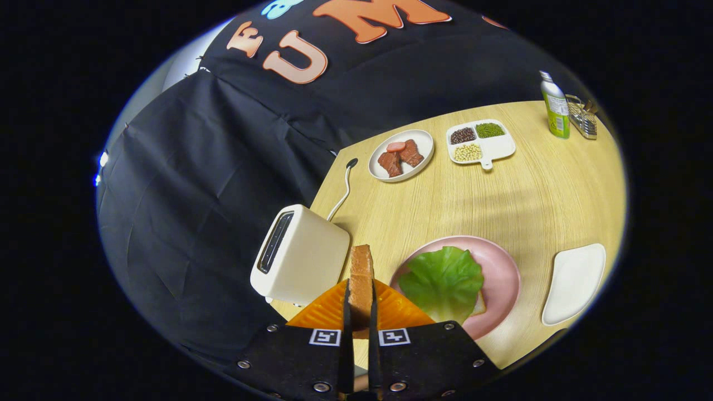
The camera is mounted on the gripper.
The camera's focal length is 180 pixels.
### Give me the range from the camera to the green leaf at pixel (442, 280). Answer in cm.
23

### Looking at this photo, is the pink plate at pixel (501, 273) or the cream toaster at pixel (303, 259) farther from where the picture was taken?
cream toaster

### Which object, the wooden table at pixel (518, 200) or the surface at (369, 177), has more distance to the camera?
surface at (369, 177)

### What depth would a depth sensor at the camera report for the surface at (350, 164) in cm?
68

